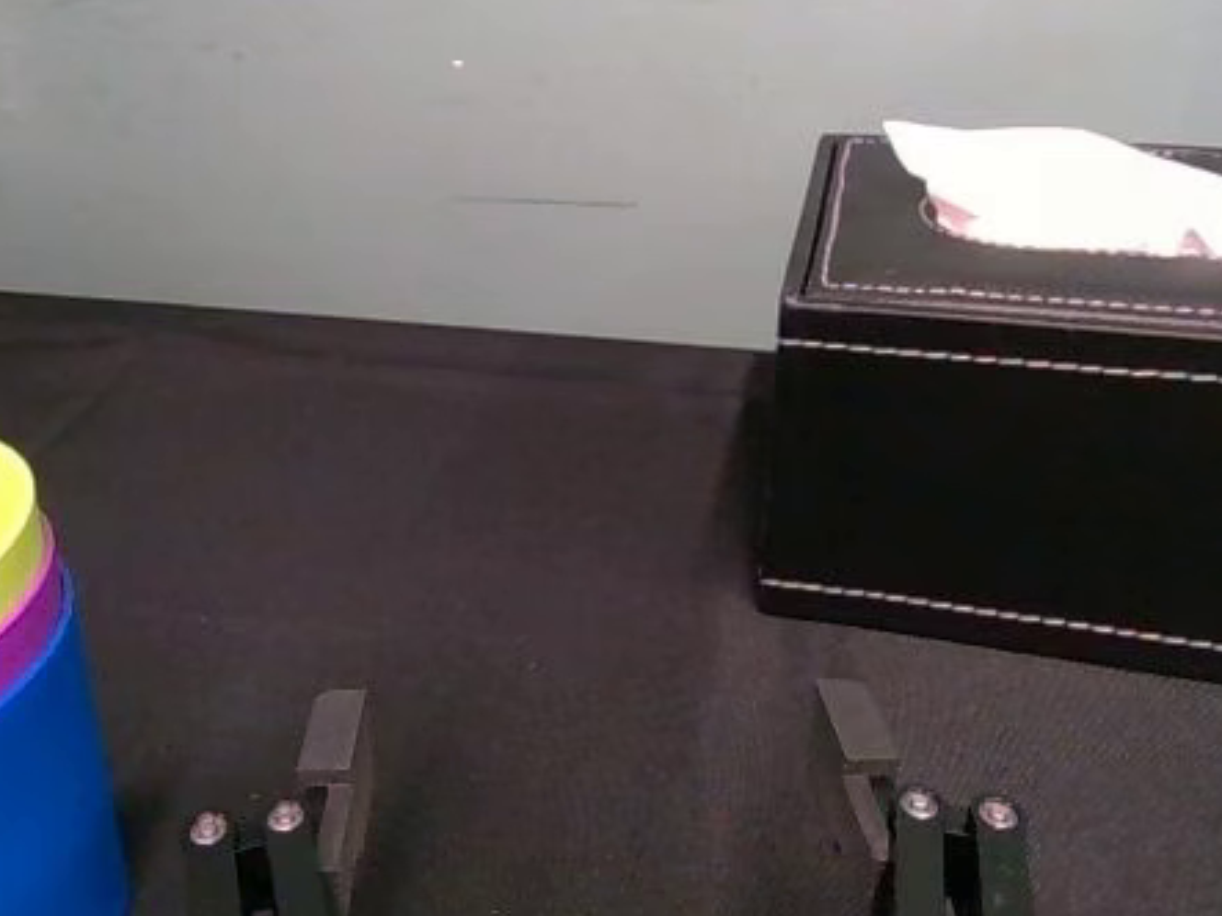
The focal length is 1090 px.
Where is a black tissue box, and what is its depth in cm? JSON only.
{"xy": [1090, 412], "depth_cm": 24.0}
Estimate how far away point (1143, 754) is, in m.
0.249
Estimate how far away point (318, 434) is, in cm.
39.2
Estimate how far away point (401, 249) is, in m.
0.752
